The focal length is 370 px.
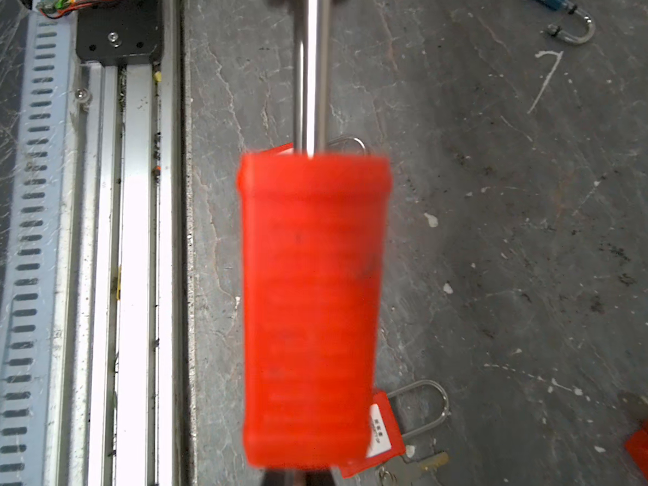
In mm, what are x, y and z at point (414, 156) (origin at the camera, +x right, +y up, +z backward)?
(73, 67, -313)

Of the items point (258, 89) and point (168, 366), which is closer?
point (168, 366)

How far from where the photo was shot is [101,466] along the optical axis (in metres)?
0.241

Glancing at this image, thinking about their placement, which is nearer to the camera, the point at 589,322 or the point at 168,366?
the point at 168,366

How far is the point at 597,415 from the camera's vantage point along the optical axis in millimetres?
278

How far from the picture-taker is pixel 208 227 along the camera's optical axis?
285 millimetres

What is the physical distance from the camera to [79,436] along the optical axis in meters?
0.243

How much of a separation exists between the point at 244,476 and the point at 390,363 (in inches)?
4.96

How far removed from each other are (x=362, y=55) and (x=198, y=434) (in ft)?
1.039

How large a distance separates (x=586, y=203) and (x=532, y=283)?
8.1cm

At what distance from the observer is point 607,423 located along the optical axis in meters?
0.278

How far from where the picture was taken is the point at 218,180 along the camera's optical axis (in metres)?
0.294

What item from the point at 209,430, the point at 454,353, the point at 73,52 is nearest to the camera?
the point at 209,430

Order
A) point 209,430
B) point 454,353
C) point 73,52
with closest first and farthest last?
point 209,430, point 454,353, point 73,52

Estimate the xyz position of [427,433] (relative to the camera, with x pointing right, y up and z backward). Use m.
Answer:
(0.072, -0.127, -0.265)

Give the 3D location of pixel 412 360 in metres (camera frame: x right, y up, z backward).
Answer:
(0.064, -0.081, -0.276)

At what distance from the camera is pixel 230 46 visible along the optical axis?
324mm

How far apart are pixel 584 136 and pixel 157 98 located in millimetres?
367

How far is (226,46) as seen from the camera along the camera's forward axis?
0.324m

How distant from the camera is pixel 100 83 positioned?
0.996ft

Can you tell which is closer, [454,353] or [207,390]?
[207,390]

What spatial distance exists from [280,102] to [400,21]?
0.438ft

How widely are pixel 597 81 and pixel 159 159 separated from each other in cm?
38.5
